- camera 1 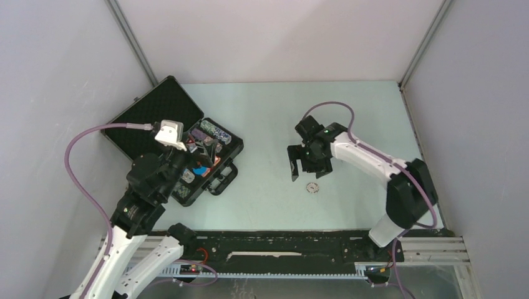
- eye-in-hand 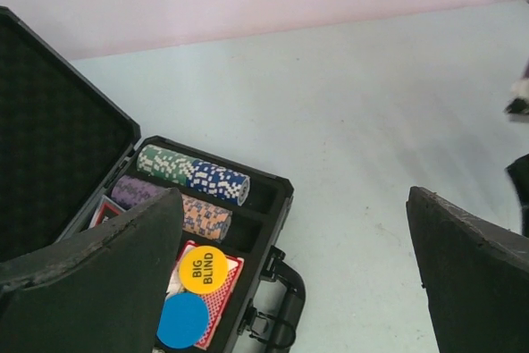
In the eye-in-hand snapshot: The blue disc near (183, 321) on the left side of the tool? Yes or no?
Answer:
Yes.
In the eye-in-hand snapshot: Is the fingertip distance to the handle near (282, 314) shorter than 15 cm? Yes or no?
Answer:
No.
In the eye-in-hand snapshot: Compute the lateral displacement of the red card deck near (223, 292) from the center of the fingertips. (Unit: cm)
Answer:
Left: 7.5 cm.
